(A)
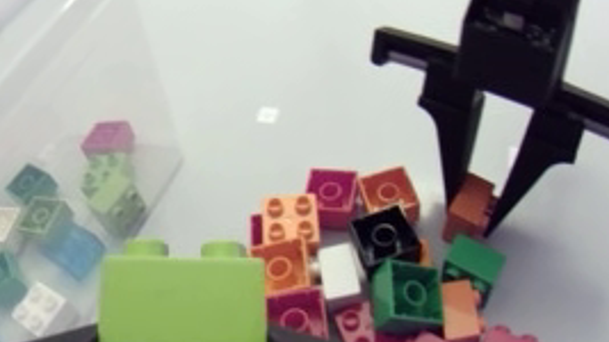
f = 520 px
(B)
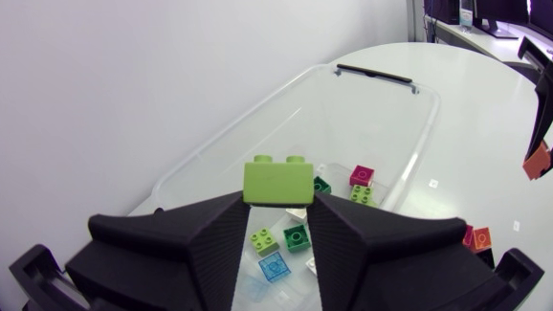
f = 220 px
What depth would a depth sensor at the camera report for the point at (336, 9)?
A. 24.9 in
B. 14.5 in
A. 24.9 in
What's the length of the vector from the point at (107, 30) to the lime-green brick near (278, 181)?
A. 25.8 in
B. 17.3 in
B. 17.3 in
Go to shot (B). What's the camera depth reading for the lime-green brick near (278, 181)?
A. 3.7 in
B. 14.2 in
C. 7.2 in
A. 3.7 in
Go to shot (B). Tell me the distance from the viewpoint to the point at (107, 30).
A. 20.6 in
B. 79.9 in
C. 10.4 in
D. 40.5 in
C. 10.4 in
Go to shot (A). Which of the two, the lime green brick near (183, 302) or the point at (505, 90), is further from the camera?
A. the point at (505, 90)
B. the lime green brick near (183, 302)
A. the point at (505, 90)
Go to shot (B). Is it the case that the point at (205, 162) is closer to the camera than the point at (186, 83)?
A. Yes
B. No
A. Yes
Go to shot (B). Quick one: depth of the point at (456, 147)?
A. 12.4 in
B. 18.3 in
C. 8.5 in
A. 12.4 in
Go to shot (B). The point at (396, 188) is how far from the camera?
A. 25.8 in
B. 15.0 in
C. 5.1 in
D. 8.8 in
C. 5.1 in
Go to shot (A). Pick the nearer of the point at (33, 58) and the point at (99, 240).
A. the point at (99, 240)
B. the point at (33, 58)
B. the point at (33, 58)
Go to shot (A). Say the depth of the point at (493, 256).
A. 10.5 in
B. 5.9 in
A. 10.5 in
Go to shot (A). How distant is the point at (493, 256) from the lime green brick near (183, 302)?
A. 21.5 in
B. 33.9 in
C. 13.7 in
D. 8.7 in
D. 8.7 in
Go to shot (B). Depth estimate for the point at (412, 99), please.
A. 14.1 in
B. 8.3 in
B. 8.3 in
